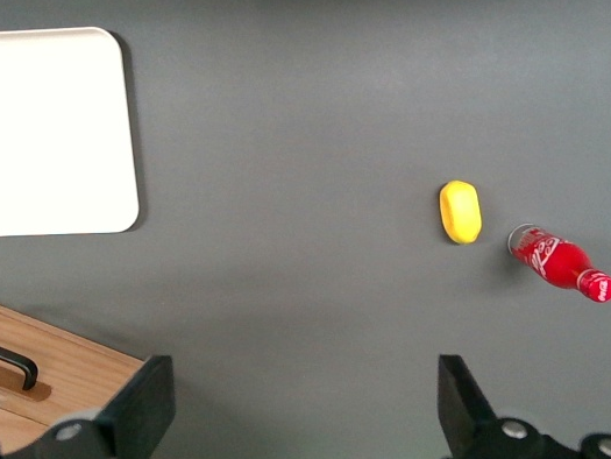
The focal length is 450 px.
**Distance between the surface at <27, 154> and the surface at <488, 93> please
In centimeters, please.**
60.4 cm

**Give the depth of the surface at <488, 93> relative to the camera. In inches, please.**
21.7 in

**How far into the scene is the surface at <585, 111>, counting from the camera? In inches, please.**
21.6 in

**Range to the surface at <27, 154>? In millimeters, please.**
601 mm

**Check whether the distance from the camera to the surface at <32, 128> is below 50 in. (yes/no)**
Yes

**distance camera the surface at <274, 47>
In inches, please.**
21.8 in

